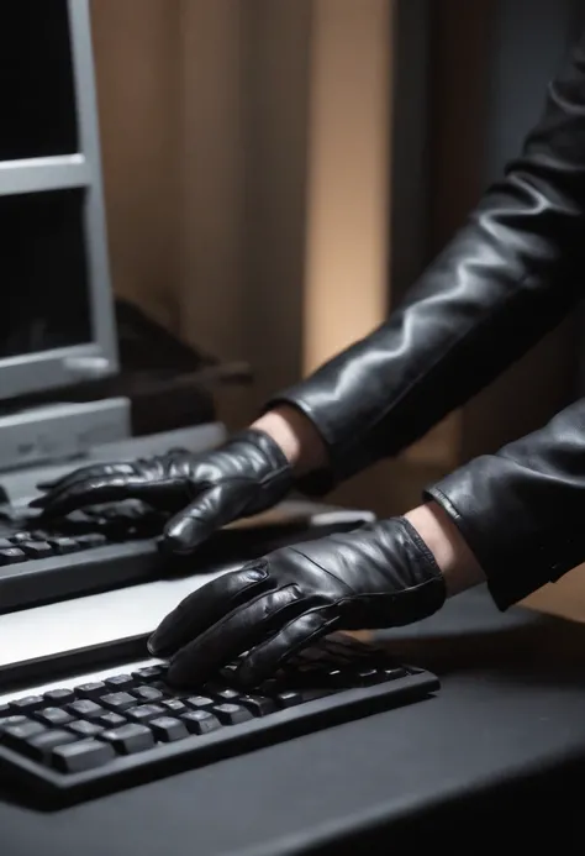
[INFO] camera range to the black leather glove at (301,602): 1.35 m
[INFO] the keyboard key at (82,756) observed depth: 1.22 m
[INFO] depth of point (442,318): 1.62 m
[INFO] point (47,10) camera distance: 1.73 m
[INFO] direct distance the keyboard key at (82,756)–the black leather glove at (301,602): 0.19 m
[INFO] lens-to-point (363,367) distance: 1.62 m
